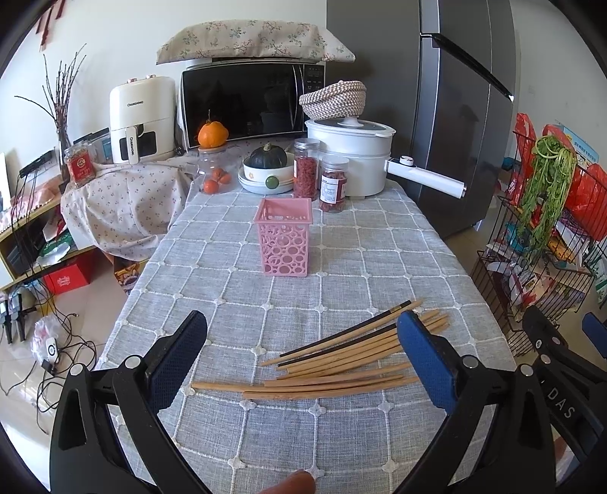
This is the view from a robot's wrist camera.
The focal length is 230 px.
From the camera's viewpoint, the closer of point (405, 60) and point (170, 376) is point (170, 376).
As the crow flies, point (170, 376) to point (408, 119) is 31.3 inches.
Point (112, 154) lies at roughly 21.4 inches from the camera.
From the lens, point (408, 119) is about 23.7 inches away.
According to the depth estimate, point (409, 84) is 21.1 inches from the camera.
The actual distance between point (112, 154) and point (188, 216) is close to 17.4 inches.
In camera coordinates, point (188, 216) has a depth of 19.8 inches.
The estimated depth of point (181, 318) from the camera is 11.4 inches.
